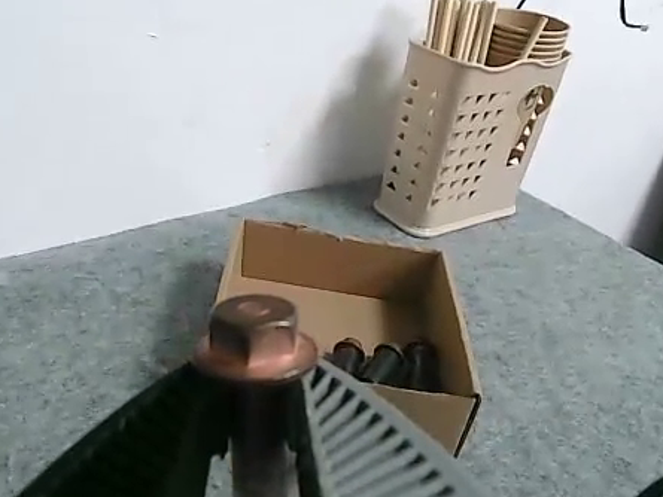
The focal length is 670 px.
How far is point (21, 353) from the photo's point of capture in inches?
15.66

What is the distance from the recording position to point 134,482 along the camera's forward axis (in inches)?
3.64

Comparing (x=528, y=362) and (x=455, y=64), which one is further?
(x=455, y=64)

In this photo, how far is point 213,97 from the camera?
0.52m

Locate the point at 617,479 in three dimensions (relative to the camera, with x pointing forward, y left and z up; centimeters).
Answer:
(40.0, -16.3, -13.3)

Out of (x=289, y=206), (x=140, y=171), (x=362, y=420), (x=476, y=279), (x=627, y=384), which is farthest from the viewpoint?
(x=289, y=206)

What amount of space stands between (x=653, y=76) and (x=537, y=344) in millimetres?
533

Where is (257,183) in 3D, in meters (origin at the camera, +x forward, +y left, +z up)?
(0.598, 0.067, 0.058)

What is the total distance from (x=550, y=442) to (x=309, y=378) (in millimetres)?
340

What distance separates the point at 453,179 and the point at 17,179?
13.45 inches

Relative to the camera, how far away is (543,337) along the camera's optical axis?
510mm

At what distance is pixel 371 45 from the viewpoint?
602 mm

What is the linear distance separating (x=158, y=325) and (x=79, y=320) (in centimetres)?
5.2

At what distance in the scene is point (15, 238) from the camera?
472mm

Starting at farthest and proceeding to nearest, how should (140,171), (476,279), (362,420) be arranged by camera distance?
(476,279), (140,171), (362,420)

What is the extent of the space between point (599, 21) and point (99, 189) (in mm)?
560

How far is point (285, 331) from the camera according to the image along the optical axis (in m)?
0.12

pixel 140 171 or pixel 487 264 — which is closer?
pixel 140 171

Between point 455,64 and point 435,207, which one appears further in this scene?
point 435,207

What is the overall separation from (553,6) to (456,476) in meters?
0.68

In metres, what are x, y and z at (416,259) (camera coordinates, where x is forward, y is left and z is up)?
(0.497, -0.062, -0.008)

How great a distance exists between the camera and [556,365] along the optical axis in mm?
483

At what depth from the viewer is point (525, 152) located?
0.61m
